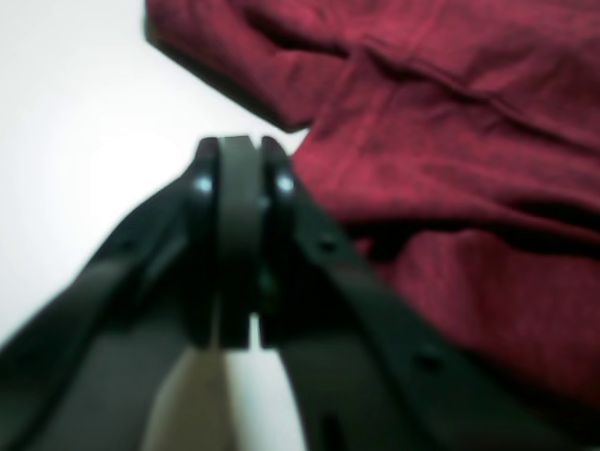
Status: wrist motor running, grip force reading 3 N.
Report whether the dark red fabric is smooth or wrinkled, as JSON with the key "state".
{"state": "wrinkled"}

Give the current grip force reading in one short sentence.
The grip force reading is 3 N.

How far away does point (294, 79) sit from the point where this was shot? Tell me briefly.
Roughly 0.17 meters from the viewpoint.

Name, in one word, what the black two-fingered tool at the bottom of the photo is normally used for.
Grasping

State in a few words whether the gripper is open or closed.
Closed, fingertips together

